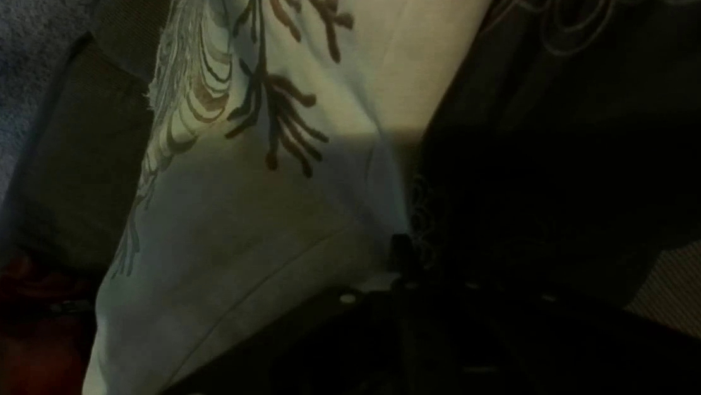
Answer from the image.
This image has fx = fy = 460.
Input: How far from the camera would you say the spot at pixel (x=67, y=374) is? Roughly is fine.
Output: roughly 0.98m
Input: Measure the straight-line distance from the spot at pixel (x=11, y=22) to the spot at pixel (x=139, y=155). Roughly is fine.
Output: roughly 0.65m
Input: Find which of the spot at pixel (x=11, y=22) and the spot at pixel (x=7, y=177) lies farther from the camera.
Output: the spot at pixel (x=7, y=177)
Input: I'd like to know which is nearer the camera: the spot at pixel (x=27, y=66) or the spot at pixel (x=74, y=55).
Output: the spot at pixel (x=74, y=55)
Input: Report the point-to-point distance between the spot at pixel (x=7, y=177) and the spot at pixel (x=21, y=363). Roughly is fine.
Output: roughly 0.70m
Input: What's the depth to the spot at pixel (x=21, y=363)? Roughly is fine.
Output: roughly 0.97m
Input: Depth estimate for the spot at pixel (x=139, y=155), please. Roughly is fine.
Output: roughly 0.87m
